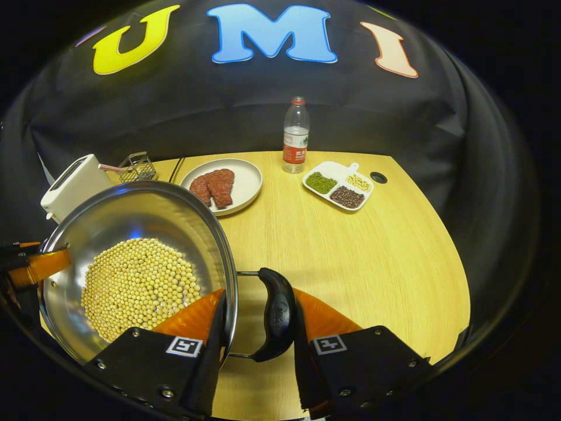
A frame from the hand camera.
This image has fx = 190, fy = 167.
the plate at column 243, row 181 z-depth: 47 centimeters.
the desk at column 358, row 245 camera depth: 34 centimeters.
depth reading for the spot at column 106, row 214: 17 centimeters.
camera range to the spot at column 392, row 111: 47 centimeters.
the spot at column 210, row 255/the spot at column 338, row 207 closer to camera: The spot at column 210, row 255.
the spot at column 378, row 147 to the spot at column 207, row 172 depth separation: 10 centimeters.
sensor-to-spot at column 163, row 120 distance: 44 centimeters.
